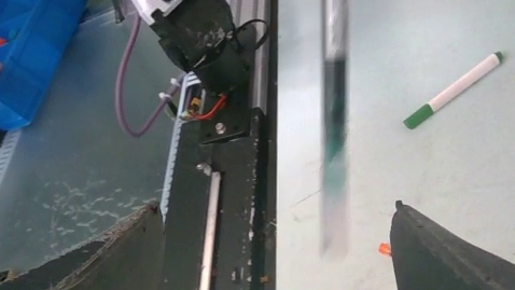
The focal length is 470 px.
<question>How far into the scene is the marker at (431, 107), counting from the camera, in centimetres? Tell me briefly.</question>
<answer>Somewhere near 48.3 centimetres.</answer>
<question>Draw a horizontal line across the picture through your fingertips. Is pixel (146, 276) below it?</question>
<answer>Yes.</answer>
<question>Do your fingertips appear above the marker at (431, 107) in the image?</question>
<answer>No.</answer>
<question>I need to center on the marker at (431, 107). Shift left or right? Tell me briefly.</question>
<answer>Should be right.</answer>
